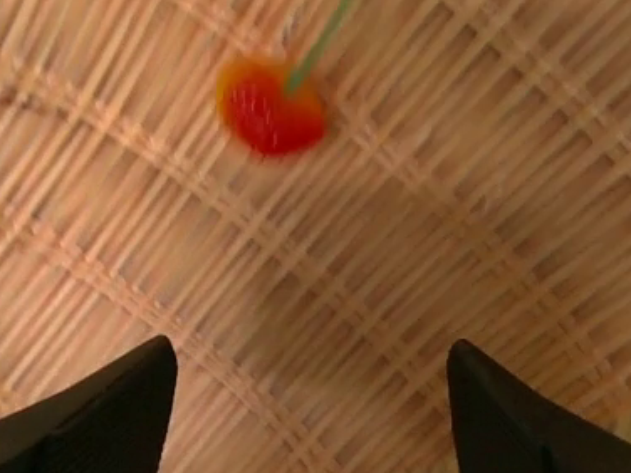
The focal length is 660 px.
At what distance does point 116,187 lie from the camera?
174 millimetres

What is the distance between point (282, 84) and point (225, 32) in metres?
0.020

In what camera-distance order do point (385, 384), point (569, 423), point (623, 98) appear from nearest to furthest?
point (569, 423)
point (623, 98)
point (385, 384)

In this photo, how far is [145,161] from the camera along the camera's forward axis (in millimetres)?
170

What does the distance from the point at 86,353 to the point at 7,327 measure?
0.022 metres

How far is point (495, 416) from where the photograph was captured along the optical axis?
10.0cm

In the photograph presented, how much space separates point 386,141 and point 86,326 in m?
0.098

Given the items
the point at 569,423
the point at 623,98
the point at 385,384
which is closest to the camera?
the point at 569,423

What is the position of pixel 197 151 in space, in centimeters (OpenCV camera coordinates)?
(-3.0, -2.1, 16.9)

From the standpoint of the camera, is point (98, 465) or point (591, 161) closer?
point (98, 465)

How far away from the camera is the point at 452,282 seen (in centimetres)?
16.4

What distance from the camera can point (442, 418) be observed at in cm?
16.9

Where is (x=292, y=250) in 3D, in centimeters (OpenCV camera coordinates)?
(-0.6, 0.4, 17.4)

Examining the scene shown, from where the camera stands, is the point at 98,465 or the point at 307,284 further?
the point at 307,284

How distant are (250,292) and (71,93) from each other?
67 mm

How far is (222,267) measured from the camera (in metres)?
0.179

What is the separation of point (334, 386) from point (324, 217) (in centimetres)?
4.8

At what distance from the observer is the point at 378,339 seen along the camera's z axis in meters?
0.175

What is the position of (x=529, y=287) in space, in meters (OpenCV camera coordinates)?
(0.051, 0.012, 0.156)

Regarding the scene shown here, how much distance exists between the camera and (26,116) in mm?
164

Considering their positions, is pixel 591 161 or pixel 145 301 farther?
pixel 145 301

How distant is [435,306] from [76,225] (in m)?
0.097

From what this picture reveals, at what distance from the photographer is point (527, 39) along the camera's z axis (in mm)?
134
